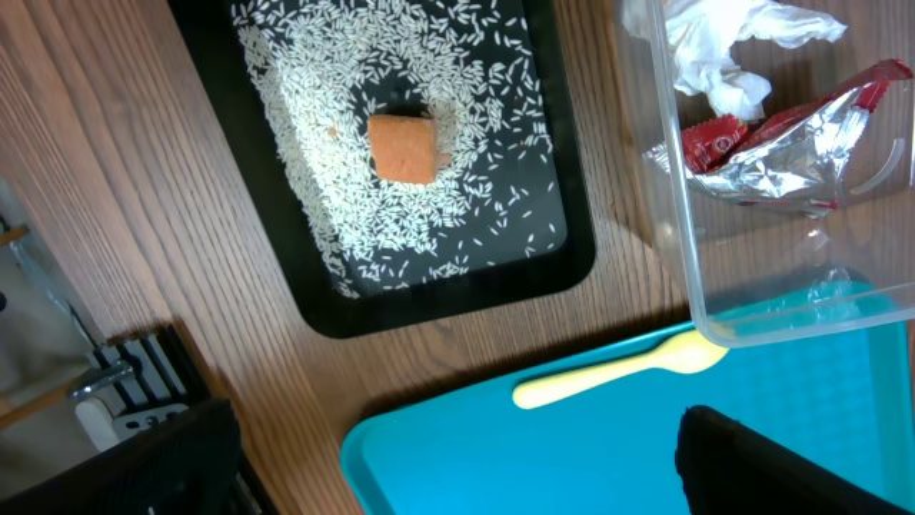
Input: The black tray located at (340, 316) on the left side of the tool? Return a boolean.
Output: true
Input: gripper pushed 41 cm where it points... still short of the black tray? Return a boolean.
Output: false
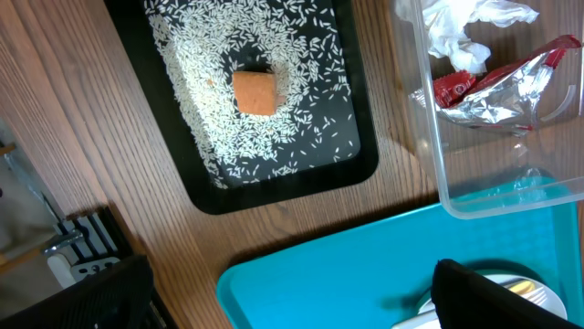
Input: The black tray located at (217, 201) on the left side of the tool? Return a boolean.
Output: true
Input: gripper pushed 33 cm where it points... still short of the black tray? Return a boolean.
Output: false
